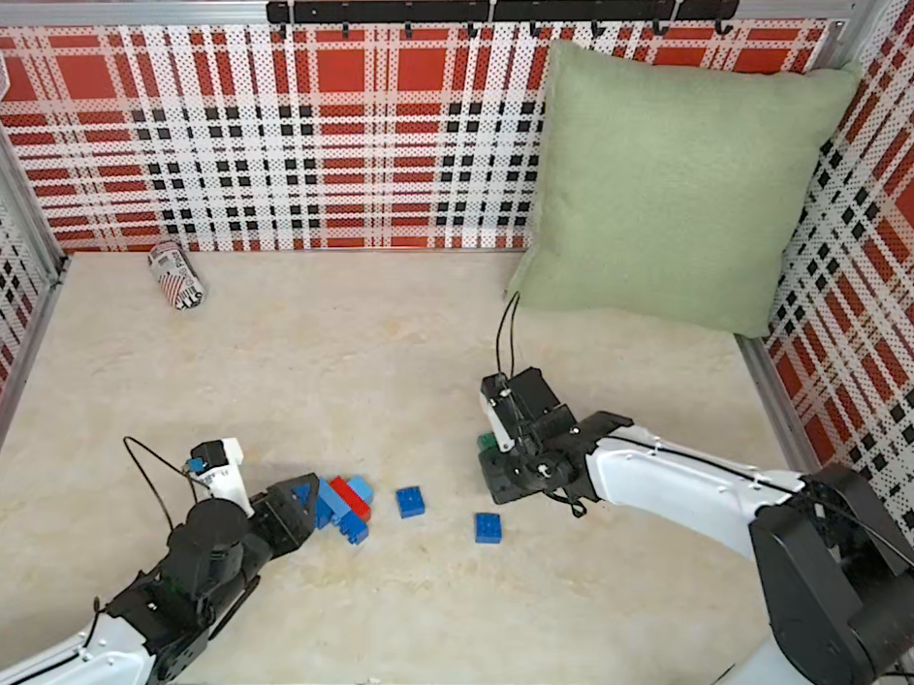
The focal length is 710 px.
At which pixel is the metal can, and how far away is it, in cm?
(172, 265), 118.5 cm
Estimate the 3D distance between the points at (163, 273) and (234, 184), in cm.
19.0
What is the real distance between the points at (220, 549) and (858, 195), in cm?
93.5
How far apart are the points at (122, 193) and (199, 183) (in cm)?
13.1
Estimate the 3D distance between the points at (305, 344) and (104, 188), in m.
0.425
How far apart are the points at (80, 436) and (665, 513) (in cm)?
78.3
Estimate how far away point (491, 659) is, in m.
0.836
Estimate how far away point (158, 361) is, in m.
1.111
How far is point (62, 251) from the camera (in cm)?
127.6
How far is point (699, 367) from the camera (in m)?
1.096
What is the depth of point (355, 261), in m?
1.254
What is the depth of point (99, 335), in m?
1.140
